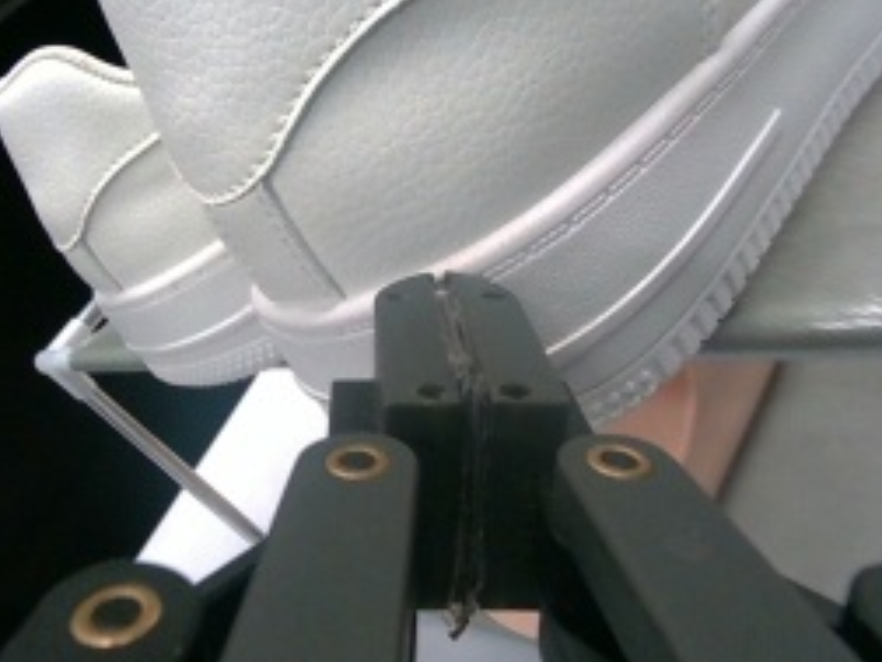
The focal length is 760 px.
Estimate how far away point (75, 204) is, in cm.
18.9
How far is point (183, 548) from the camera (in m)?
0.52
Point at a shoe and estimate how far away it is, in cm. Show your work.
Position in the image: (131, 232)
Opposite edges: (32, 54), (218, 379)
Span in pixels = √((218 − 32)² + (379 − 54)²) = 374 px
Actual span ≈ 9.2 cm
Depth = focal length × actual span ÷ span in pixels = 760 × 9.2 ÷ 374 = 18.7 cm
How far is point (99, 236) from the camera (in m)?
0.19
